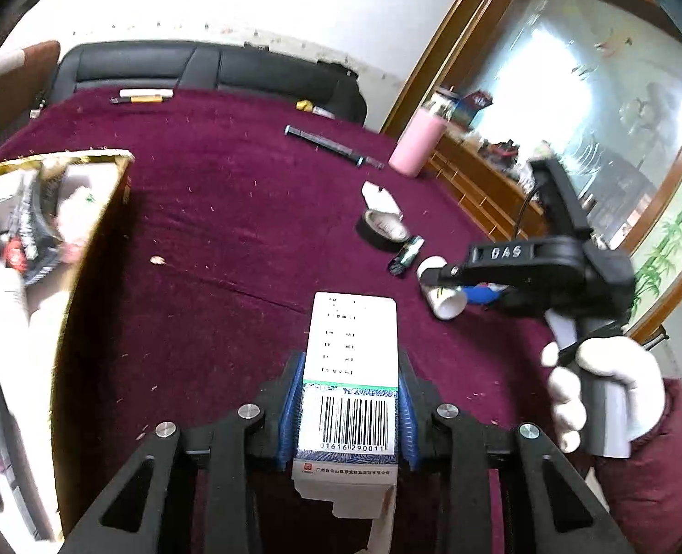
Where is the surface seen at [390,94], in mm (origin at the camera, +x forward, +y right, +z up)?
(1605, 332, 1246)

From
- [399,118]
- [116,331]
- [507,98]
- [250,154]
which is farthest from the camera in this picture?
[399,118]

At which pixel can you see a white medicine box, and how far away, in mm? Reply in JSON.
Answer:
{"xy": [352, 367], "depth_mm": 99}

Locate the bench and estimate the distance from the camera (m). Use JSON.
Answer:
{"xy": [234, 234], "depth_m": 0.221}

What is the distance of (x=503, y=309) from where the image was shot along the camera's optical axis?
23.0cm

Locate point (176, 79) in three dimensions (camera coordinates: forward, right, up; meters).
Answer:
(0.912, -0.775, 0.938)

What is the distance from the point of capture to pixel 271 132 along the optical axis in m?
0.421

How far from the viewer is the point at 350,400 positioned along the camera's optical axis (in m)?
0.090

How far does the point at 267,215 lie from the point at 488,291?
21.9 centimetres

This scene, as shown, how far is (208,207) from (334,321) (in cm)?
18.5

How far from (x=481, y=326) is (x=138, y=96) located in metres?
0.696

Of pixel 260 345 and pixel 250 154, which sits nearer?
pixel 260 345

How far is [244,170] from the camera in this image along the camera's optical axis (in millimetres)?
301

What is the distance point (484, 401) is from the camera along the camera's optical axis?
20.1 centimetres

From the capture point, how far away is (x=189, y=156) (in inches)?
10.95

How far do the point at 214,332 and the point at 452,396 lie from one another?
17.7 centimetres

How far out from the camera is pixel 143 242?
17.3cm

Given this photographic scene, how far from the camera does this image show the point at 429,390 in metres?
0.089

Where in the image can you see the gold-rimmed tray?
[92,234]

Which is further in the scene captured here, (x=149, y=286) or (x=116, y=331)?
(x=149, y=286)
